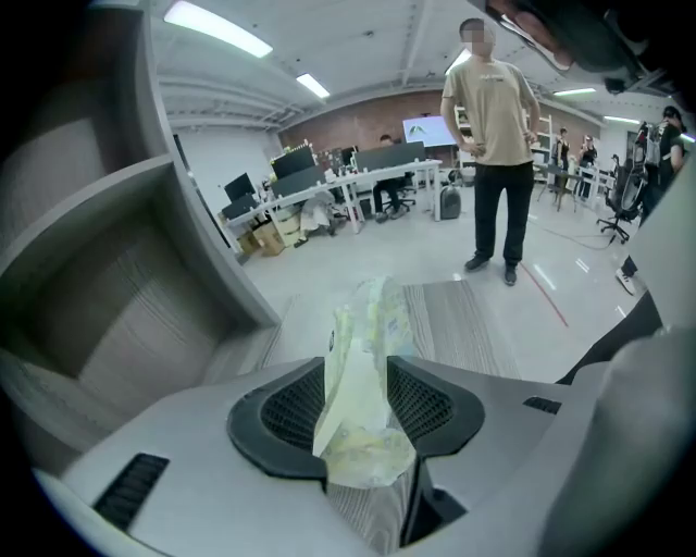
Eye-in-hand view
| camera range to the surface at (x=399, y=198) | 2.93 m |
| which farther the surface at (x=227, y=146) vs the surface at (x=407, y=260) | the surface at (x=227, y=146) |
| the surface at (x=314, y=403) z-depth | 0.09 m |
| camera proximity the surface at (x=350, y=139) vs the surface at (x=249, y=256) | the surface at (x=249, y=256) |
